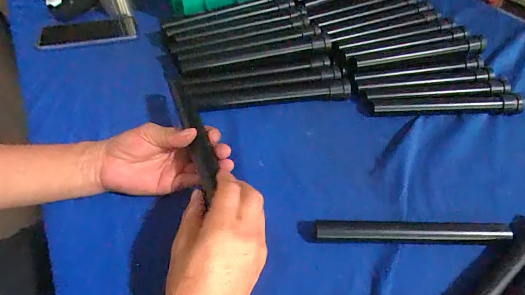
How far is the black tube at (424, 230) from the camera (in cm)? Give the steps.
Endpoints: (315, 229), (512, 233)
True size ≈ 22.7 cm
Size in the image = √((512 − 315)² + (233 − 229)²) = 197 px
Focal length ≈ 330 px
Distance from the camera = focal length × true size / size in the image = 330 × 22.7 / 197 = 38.0 cm
